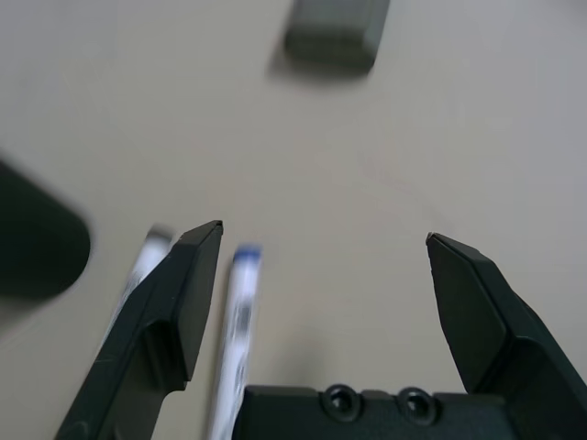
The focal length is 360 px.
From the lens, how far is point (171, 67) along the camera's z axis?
10.53 inches

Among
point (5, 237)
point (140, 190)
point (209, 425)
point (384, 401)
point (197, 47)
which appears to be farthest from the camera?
point (197, 47)

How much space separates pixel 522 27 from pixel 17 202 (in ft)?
1.068

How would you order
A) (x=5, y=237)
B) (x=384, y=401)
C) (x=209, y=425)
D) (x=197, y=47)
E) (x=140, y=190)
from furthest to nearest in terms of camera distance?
(x=197, y=47), (x=140, y=190), (x=209, y=425), (x=5, y=237), (x=384, y=401)

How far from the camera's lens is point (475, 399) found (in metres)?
0.061

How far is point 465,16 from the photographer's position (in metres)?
0.262

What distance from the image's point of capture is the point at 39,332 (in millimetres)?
206

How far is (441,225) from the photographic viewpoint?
21.0cm

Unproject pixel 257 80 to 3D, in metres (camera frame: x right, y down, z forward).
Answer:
(-0.026, -0.101, 0.257)

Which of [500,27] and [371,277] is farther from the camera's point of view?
[500,27]

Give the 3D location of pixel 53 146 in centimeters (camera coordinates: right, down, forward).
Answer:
(-16.8, -5.3, 25.1)

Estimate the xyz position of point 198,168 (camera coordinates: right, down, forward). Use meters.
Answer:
(-0.062, -0.035, 0.236)

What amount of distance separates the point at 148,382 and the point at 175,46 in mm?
266

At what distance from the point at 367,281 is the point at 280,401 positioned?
5.93 inches

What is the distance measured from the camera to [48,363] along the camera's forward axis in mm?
200

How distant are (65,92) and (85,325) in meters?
0.176

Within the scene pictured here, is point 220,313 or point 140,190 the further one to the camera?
point 140,190

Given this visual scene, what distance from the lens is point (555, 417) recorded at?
0.068m

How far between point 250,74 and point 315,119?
2.40 inches

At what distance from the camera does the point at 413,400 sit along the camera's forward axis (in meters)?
0.061

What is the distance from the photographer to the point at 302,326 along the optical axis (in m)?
0.196

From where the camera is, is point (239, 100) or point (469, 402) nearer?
point (469, 402)

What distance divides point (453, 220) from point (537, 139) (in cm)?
7.8
